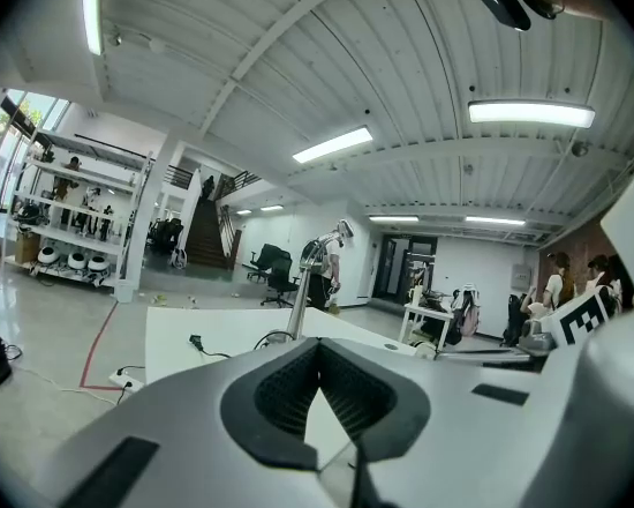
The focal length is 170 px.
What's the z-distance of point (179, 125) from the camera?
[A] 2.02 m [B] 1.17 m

A

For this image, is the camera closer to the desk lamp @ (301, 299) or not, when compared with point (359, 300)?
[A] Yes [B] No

A

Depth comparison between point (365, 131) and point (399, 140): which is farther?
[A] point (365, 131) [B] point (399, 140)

B

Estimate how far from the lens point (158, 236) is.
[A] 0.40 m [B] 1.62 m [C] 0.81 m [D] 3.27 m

D

